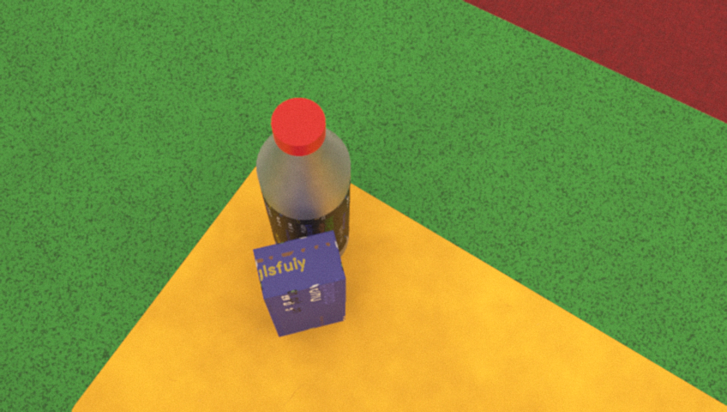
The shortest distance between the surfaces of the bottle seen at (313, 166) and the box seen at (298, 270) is 1.1 cm.
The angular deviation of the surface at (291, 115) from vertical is 90°.
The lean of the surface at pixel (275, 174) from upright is 24°.
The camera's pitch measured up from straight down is 22°.
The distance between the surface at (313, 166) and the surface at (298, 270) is 6.7 cm.
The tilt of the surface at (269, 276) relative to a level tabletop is 0°.
